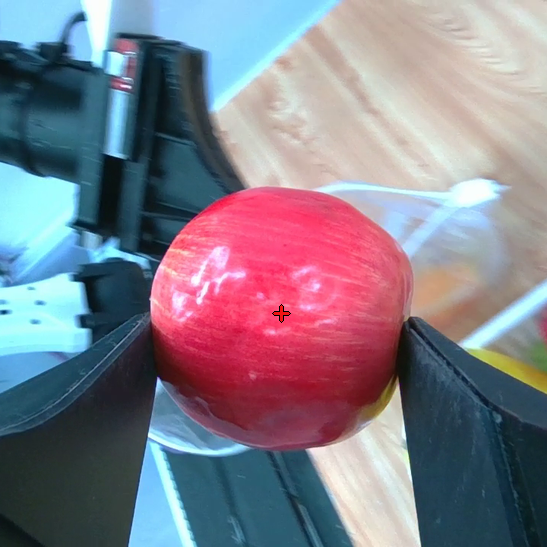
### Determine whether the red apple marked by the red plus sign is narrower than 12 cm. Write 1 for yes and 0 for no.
1

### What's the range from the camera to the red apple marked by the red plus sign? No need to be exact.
11 cm

